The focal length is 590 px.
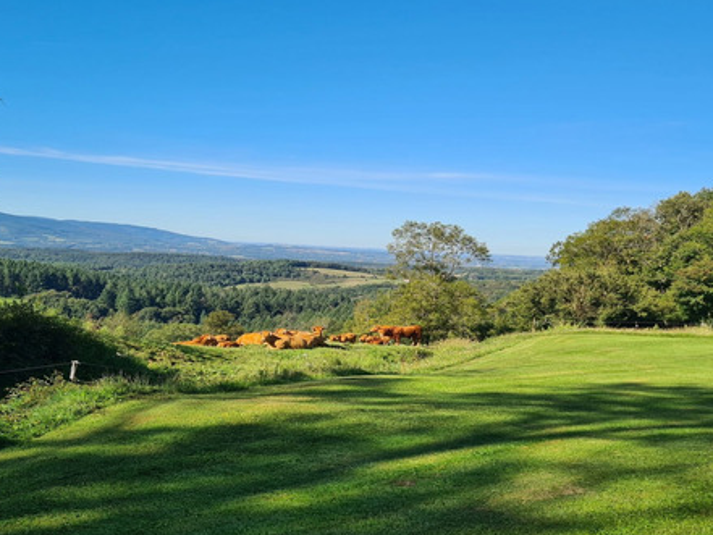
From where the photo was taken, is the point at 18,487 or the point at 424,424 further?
the point at 424,424

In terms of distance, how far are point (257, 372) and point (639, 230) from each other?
210ft

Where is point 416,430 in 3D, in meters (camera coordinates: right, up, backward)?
(0.87, -2.40, -8.63)

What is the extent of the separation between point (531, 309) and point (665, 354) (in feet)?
108

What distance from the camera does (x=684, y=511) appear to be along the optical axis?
497cm

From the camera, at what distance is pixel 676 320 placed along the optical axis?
52169mm

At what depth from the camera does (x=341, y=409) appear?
33.1 feet

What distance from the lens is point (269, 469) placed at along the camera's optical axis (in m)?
7.11

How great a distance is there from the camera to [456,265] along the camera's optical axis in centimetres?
4875

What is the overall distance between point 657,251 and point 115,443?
212 feet

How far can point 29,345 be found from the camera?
63.4ft

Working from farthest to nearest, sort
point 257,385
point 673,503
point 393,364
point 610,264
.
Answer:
point 610,264
point 393,364
point 257,385
point 673,503

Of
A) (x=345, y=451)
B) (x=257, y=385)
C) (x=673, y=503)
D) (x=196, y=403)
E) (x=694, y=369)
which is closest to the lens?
(x=673, y=503)

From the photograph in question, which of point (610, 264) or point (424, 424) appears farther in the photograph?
point (610, 264)

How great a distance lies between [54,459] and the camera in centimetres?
789

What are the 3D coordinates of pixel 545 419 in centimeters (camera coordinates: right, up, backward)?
(290, -234, -912)

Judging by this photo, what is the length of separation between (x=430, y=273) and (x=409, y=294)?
3899mm

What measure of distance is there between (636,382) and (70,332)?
18.7 m

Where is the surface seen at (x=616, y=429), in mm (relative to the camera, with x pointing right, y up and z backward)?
(3601, -2251, -8264)

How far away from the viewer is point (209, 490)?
638 cm

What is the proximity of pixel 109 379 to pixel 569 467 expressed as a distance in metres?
11.2

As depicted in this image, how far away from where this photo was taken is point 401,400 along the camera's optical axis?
36.9 feet

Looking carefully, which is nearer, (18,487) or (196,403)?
(18,487)
